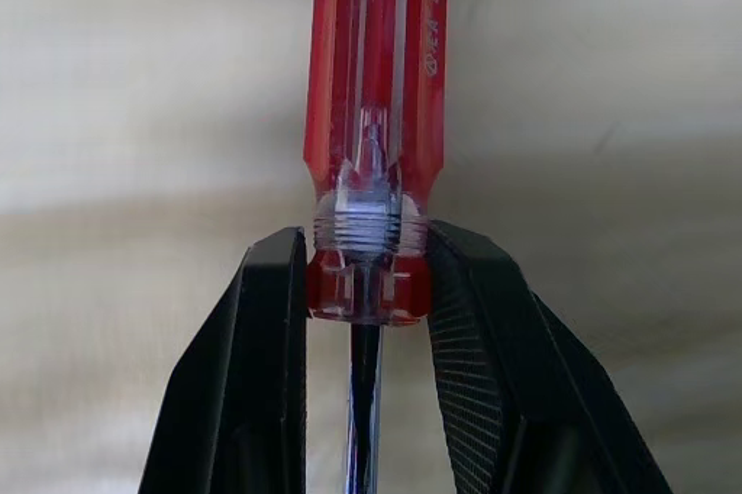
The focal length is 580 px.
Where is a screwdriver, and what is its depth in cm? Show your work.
Position in the image: (376, 60)
Edge pixels: (316, 188), (429, 192)
Size in the image = √((429 − 316)² + (192 − 188)²) = 113 px
Physical size ≈ 1.9 cm
Depth = focal length × physical size / size in the image = 580 × 1.9 / 113 = 9.8 cm
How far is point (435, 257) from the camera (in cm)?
9.2
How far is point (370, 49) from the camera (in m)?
0.097
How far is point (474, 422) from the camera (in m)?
0.069
